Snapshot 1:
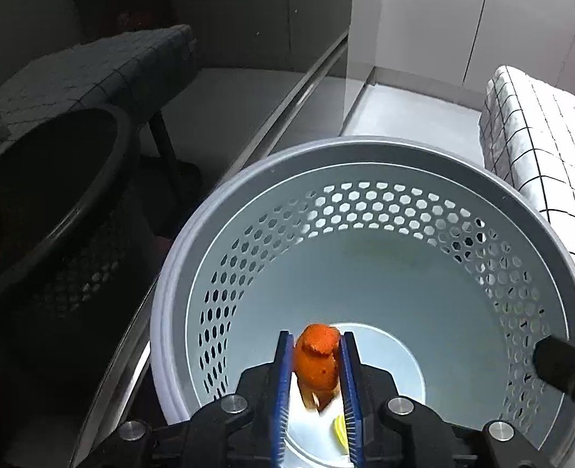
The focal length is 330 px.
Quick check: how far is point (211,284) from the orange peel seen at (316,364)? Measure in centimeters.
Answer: 11.9cm
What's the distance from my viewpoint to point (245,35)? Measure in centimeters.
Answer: 28.6cm
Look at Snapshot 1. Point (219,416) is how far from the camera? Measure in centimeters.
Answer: 7.2cm
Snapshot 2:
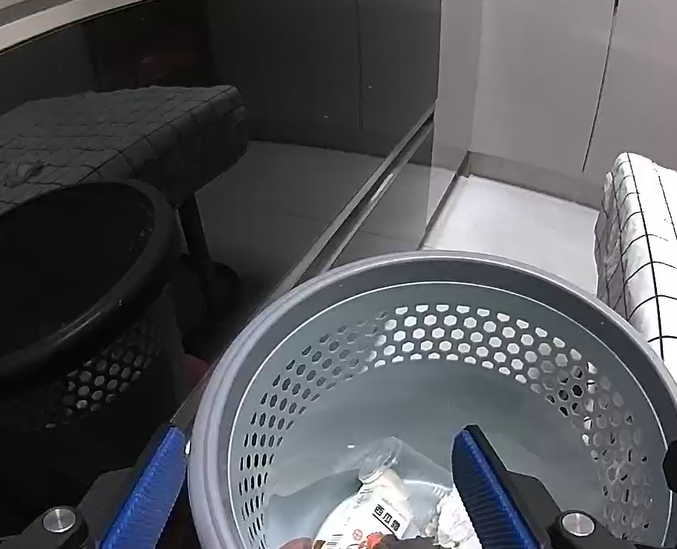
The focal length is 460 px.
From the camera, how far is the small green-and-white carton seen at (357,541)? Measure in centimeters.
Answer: 34.4cm
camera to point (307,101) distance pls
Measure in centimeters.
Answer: 35.5cm
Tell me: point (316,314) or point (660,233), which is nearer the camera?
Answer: point (316,314)
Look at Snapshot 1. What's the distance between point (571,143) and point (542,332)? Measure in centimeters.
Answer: 28.1cm
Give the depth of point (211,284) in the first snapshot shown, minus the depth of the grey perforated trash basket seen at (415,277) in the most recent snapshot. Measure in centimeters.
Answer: -8.8cm
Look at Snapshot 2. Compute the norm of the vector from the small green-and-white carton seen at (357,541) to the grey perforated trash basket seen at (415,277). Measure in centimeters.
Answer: 23.3cm
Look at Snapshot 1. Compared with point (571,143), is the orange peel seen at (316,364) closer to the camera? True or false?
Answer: true
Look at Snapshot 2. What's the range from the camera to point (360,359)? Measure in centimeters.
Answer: 32.3cm
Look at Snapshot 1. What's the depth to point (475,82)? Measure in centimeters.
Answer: 101.4cm
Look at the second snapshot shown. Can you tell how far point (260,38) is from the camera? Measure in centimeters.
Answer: 27.3cm
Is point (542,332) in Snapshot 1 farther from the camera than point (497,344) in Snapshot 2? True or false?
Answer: false
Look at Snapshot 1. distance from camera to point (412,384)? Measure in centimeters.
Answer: 32.2cm
